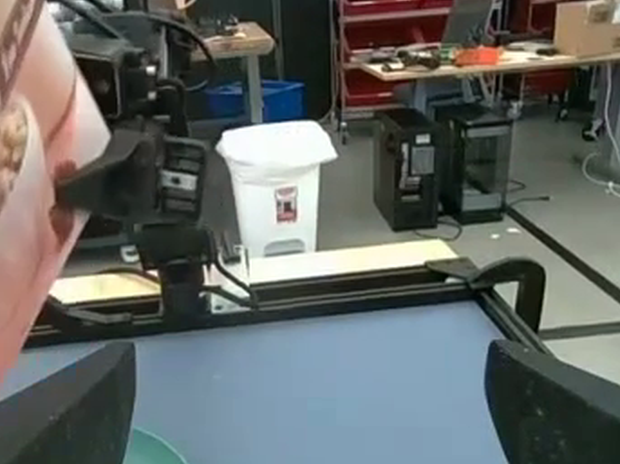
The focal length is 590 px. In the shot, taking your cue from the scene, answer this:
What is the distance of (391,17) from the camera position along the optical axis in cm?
418.8

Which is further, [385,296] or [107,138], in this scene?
[385,296]

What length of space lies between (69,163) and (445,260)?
0.575 meters

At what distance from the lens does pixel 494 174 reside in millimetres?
3186

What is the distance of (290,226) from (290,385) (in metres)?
1.995

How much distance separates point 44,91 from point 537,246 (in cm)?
282.3

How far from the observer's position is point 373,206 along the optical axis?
3373mm

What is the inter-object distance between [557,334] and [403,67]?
1630 millimetres

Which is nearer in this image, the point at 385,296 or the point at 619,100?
the point at 385,296

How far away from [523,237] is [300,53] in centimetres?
234.2

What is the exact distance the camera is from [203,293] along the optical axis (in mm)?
720

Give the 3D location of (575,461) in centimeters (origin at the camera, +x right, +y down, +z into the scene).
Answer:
(3.7, 3.2, 8.2)

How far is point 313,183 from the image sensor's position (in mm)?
2534

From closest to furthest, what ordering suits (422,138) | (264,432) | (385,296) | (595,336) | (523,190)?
1. (264,432)
2. (385,296)
3. (595,336)
4. (422,138)
5. (523,190)

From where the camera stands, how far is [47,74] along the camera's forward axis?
297 mm

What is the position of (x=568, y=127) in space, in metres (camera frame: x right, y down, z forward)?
(1.949, -0.790, 4.663)

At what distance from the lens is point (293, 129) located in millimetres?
2760

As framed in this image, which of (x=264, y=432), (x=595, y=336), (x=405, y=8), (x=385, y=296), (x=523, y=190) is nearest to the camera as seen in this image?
(x=264, y=432)

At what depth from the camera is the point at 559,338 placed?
2.138 metres

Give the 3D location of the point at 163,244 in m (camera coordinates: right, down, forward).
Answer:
(-0.170, 0.015, 0.658)

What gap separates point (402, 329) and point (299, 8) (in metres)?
4.074

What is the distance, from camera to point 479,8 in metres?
3.609

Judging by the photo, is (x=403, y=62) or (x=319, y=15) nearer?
(x=403, y=62)
